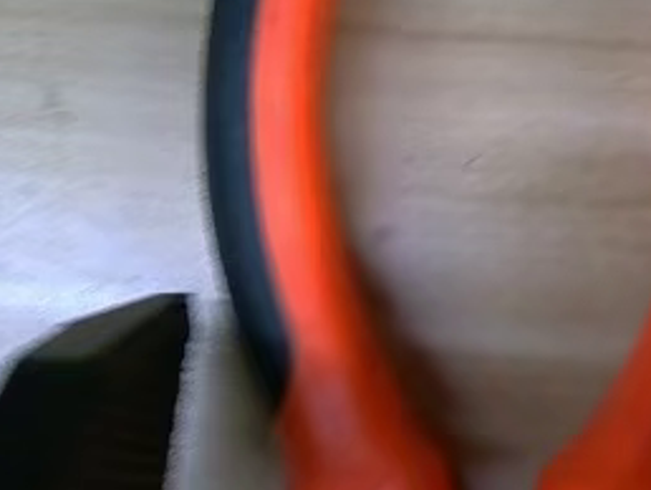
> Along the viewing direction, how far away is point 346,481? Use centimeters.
9.3 cm
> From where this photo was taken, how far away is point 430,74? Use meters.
0.116 m
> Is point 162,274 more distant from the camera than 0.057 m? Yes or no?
yes
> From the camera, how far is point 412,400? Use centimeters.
11.0 cm
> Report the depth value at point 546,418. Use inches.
4.2 in
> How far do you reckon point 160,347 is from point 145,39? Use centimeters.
4.6 cm
